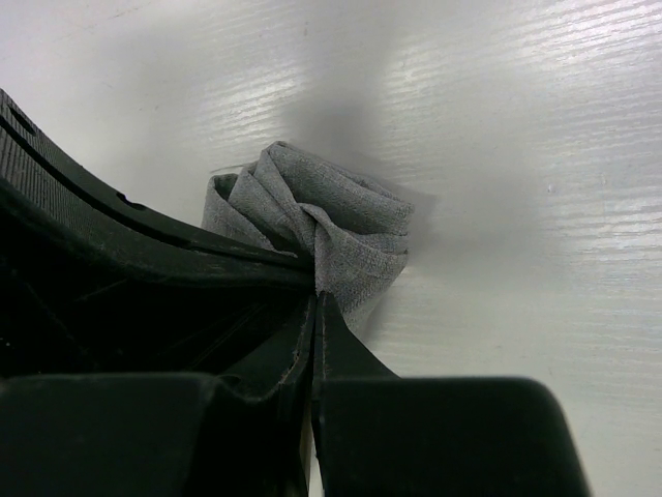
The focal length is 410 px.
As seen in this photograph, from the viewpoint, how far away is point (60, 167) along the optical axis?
9.9 centimetres

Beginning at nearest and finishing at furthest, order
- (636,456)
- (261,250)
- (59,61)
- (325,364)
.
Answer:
1. (325,364)
2. (261,250)
3. (636,456)
4. (59,61)

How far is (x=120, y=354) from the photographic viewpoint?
0.108m

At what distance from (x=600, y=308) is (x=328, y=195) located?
116 millimetres

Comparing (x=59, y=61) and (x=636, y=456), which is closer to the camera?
(x=636, y=456)

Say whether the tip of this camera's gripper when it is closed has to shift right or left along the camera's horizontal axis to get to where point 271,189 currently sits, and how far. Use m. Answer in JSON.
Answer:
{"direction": "left", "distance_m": 0.020}

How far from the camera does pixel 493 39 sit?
14.1 centimetres

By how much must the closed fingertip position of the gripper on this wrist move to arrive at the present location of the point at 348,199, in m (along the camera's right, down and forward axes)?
(0.011, -0.040, 0.013)

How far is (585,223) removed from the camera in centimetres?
15.0

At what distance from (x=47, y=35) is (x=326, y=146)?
162mm

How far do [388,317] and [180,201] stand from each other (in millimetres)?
123

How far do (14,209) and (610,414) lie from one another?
215 millimetres

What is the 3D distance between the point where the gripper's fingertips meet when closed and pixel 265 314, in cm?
2.1

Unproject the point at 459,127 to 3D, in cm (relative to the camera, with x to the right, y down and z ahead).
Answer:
(4.8, -4.7, 15.5)

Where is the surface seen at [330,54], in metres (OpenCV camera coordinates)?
(-0.001, -0.079, 0.163)

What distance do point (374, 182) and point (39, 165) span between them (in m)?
0.118

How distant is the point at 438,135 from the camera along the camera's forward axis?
0.159m

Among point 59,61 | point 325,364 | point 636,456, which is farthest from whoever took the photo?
point 59,61

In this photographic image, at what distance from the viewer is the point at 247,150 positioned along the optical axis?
0.190 m

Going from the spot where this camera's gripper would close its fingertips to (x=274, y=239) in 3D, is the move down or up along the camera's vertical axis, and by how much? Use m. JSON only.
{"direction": "up", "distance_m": 0.024}

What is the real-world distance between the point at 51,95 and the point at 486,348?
0.853 ft

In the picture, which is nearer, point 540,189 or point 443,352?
point 540,189

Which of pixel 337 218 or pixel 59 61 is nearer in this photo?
pixel 337 218

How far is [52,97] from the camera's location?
222mm

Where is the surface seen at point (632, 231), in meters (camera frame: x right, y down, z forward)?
(0.108, -0.007, 0.146)

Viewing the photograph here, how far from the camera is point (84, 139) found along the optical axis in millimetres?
224

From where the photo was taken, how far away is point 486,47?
14.3cm
